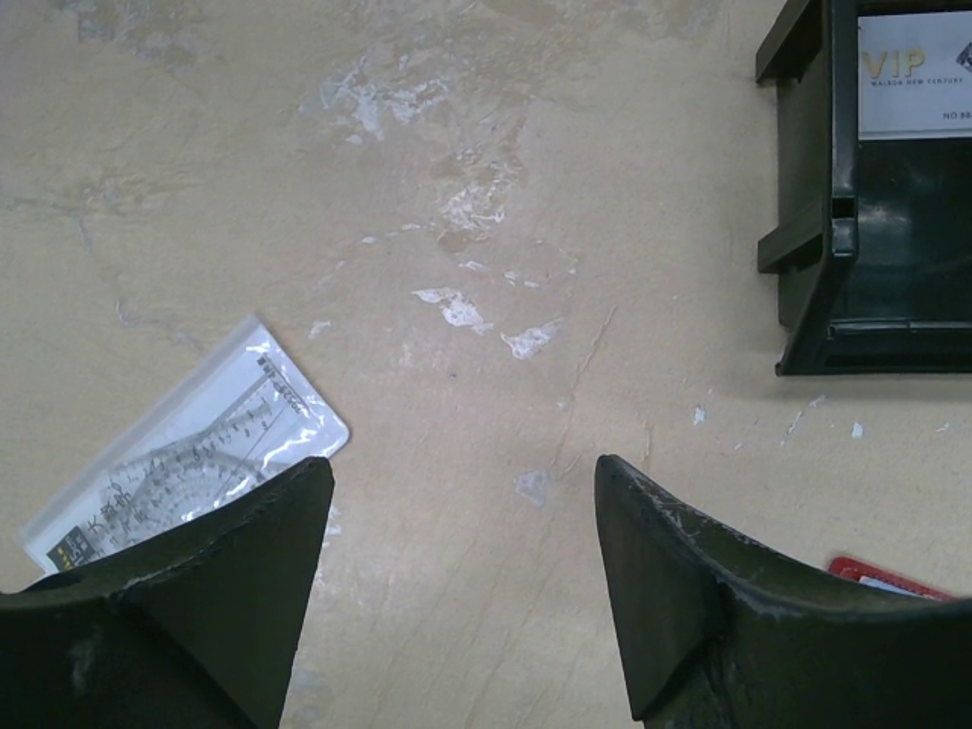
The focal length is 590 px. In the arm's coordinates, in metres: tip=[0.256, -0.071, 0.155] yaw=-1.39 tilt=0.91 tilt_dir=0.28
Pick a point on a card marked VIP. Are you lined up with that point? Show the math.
Card marked VIP: at (919, 69)
Going straight down, the gripper lands at: (511, 442)
Offset right in the image ~ 0.187 m
Offset up in the image ~ 0.169 m
Image right, in the arm's axes = (cos(yaw), sin(yaw)) = (cos(-1.39), sin(-1.39)) = (0.180, -0.984)
Image up, in the arm's axes = (-sin(yaw), cos(yaw)) = (0.984, 0.180)
Move = offset right * image right + offset up * image up = 0.187 * (0.180, -0.984) + 0.169 * (0.984, 0.180) = (0.200, -0.154) m
Goal = tip + move = (0.256, -0.071) + (0.200, -0.154) = (0.456, -0.225) m
Length of the move = sqrt(0.200**2 + (-0.154)**2) = 0.252 m
Lined up (within 0.02 m)? 0.252 >= 0.02, so no
